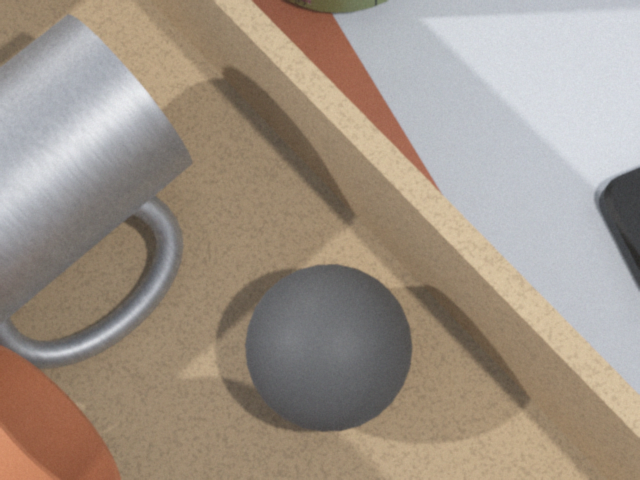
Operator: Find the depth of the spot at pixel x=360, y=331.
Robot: 33.9 centimetres
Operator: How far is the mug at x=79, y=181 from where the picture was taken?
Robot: 33.7 centimetres
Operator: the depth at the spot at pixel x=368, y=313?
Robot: 34.2 centimetres
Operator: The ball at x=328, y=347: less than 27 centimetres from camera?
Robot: No
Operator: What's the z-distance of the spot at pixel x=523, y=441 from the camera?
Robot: 38.2 centimetres
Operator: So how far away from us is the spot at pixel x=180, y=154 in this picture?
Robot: 35.6 centimetres
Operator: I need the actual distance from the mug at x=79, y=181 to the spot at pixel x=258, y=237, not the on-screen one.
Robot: 8.6 centimetres
